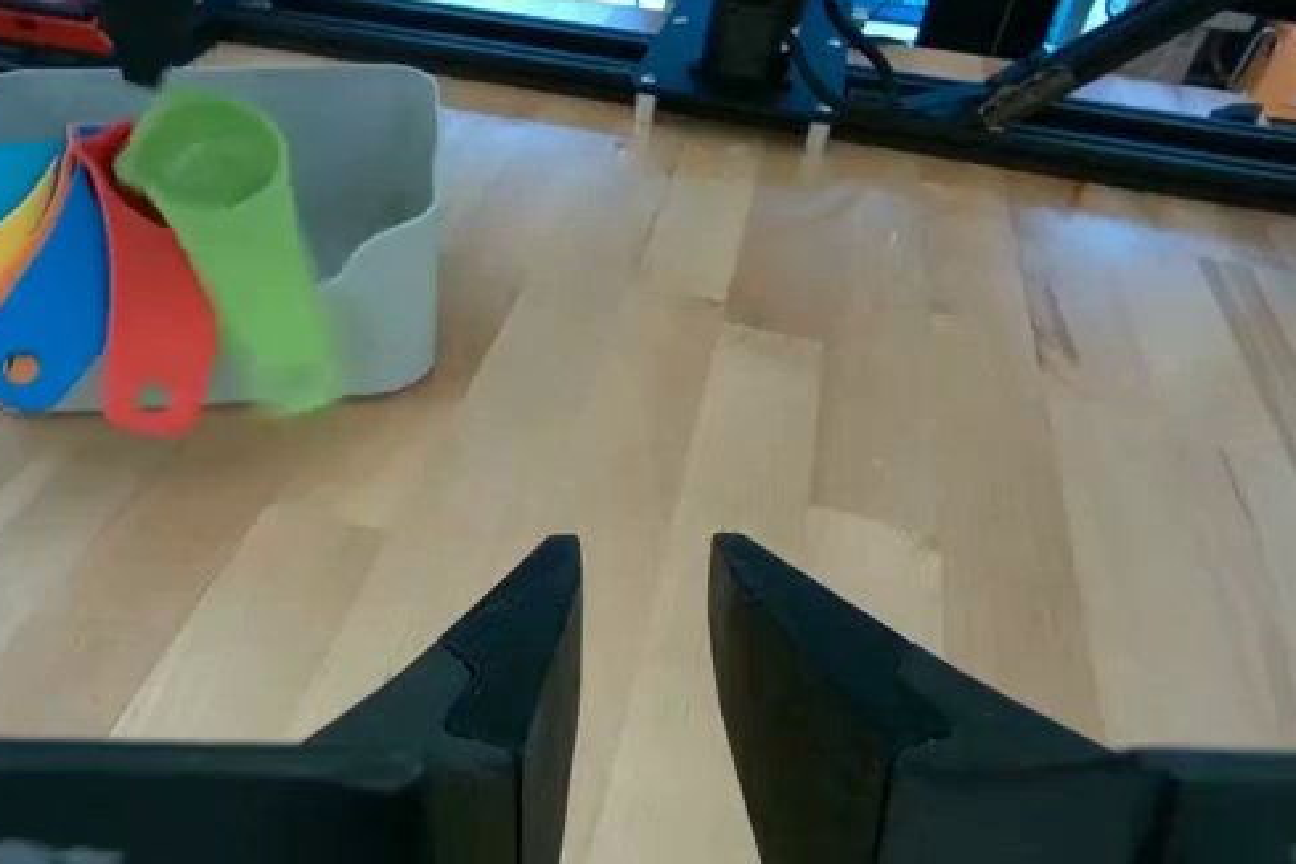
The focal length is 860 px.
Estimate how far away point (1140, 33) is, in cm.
44.2
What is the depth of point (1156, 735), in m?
0.26
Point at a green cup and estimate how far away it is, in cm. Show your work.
Position in the image: (239, 226)
Edge pixels: (163, 88), (335, 399)
Apparent span = √((335 − 163)² + (399 − 88)²) = 355 px
Actual span ≈ 12.5 cm
Depth = focal length × actual span ÷ apparent span = 860 × 12.5 ÷ 355 = 30.3 cm
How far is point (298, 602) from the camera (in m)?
0.28
